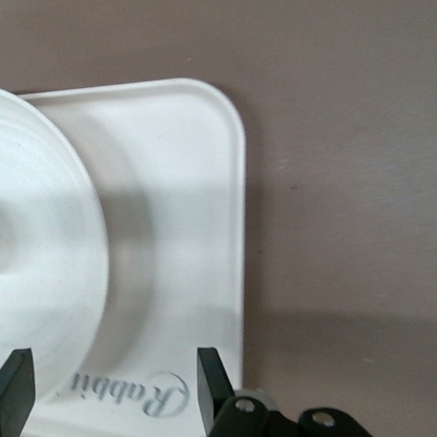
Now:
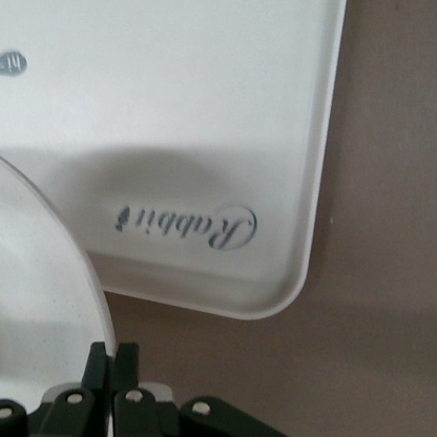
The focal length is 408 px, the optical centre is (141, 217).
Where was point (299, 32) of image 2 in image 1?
[208, 208]
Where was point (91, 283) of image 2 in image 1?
moved
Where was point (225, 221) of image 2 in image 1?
[157, 388]
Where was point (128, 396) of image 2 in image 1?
on the gripper
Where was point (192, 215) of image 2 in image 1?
[125, 382]
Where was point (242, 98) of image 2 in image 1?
[161, 268]
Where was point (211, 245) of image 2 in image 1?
[146, 412]
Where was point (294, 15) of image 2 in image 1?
[202, 192]
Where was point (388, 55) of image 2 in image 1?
[292, 231]
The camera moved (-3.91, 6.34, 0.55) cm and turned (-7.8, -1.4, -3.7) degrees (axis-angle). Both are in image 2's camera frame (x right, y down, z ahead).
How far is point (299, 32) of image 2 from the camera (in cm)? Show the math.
Match in image 1: (208, 208)
Lens distortion: small
Without the rotation = (208, 208) rotated by (7.8, 1.4, 3.7) degrees = (221, 157)
Parallax in y = 157 − 32 = 125 px
Pixels from centre = 157 − 217 = -60 px
Depth = (focal length × move down − pixels from centre × move ahead) ÷ parallax = (408 × 6.34 − (-60) × 0.55) ÷ 125 = (2586.72 − (-33)) ÷ 125 = 2619.72 ÷ 125 = 21.0 cm
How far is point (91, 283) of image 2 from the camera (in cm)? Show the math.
Match in image 1: it moved, so can't triangulate
Estimated depth ≈ 15.9 cm
